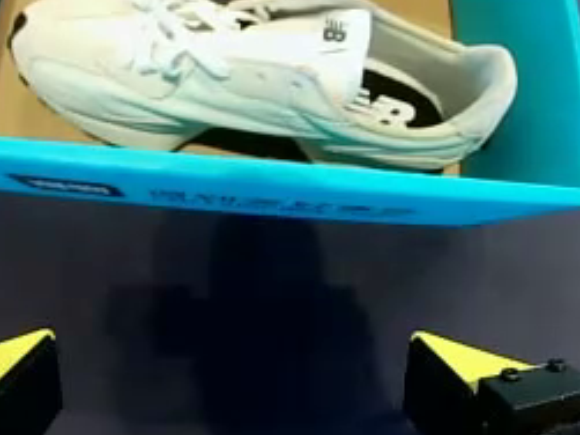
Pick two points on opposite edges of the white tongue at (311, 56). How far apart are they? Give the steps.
True size ≈ 5.6 cm
Endpoints: (243, 56), (366, 56)
Size in the image = 366 − 243 = 123 px
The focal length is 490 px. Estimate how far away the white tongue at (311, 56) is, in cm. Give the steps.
Distance = focal length × true size ÷ size in the image = 490 × 5.6 ÷ 123 = 22.3 cm
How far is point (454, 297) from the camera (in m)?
0.320
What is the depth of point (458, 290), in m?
0.321
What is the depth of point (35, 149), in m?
0.172
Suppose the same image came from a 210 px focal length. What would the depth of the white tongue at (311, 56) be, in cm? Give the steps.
Distance = focal length × true size ÷ size in the image = 210 × 5.6 ÷ 123 = 9.6 cm
